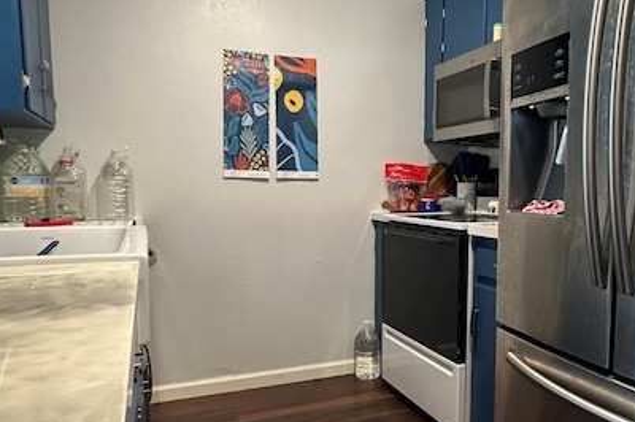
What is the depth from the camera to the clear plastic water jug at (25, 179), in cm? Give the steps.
Opposite edges: (25, 145), (25, 223)
Physical span parallel to the image plane ~ 32.4 cm
Span in the image = 223 - 145 = 78 px
Focal length ~ 540 px
Depth = focal length * physical span / span in the image = 540 * 32.4 / 78 = 224.3 cm
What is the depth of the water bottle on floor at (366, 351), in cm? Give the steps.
Opposite edges: (366, 322), (366, 382)
Physical span parallel to the image plane ~ 34.2 cm
Span in the image = 382 - 322 = 60 px
Depth = focal length * physical span / span in the image = 540 * 34.2 / 60 = 307.8 cm
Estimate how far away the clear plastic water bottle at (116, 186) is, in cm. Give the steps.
Opposite edges: (112, 150), (115, 221)
Physical span parallel to the image plane ~ 33.8 cm
Span in the image = sqrt((115 - 112)**2 + (221 - 150)**2) = 71 px
Depth = focal length * physical span / span in the image = 540 * 33.8 / 71 = 257.1 cm
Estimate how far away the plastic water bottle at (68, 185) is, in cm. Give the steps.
Opposite edges: (69, 148), (69, 221)
Physical span parallel to the image plane ~ 32.9 cm
Span in the image = 221 - 148 = 73 px
Depth = focal length * physical span / span in the image = 540 * 32.9 / 73 = 243.4 cm
